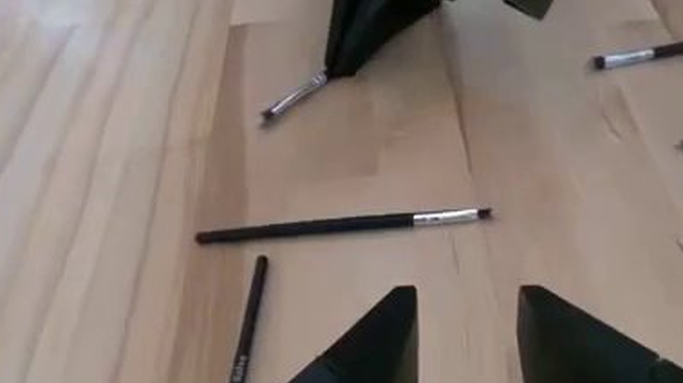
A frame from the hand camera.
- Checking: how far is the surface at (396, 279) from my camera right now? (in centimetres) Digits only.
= 25.8
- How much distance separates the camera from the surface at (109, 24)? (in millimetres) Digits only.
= 433
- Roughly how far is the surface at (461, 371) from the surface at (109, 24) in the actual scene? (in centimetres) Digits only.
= 34.7
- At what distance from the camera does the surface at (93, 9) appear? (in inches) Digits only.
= 17.7
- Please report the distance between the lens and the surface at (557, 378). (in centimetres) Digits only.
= 7.9
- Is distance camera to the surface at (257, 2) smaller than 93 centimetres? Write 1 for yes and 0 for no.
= 1
